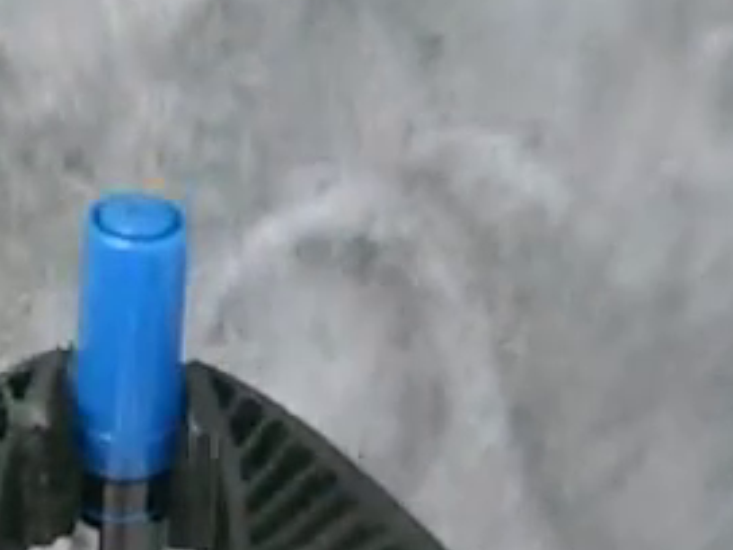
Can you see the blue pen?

yes

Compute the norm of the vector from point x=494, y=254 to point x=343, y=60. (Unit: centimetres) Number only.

4.0

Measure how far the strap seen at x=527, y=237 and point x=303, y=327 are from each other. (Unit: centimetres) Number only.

no strap in view

